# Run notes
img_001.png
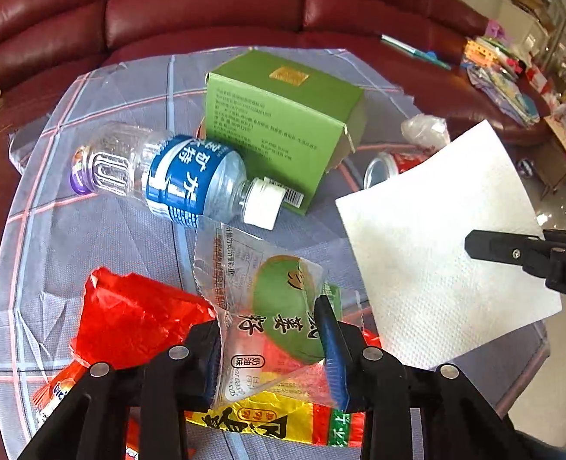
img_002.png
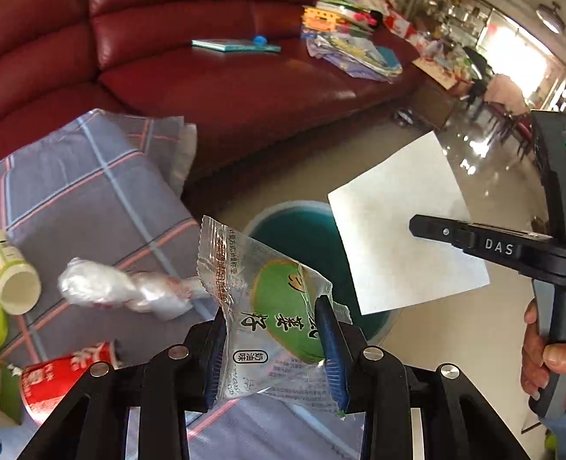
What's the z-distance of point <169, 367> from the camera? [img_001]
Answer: 0.066 metres
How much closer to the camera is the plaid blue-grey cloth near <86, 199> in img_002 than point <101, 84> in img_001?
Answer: 0.063 metres
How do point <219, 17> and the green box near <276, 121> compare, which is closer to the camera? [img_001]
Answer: The green box near <276, 121>
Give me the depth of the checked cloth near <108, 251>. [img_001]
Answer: 0.179 metres
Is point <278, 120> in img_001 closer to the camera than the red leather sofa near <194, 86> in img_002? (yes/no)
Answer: Yes
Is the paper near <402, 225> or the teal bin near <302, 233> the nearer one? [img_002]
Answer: The paper
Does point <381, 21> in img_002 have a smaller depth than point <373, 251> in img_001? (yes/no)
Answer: No
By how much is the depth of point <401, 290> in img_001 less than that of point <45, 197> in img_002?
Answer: 0.086 metres
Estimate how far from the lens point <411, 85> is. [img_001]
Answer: 0.630 metres
